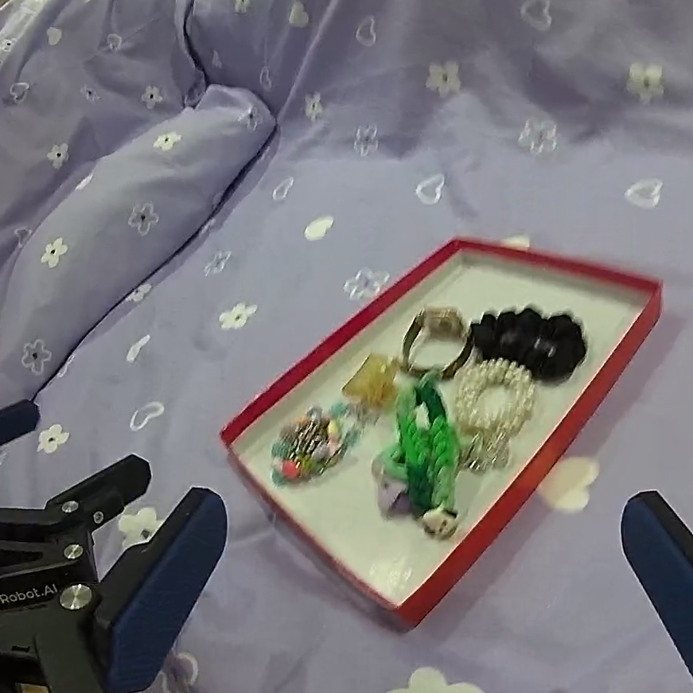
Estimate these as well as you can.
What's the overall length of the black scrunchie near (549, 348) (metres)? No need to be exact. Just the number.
0.08
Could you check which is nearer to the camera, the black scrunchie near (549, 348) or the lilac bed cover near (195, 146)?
black scrunchie
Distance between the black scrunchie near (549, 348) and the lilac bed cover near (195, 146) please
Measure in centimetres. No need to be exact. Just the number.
62
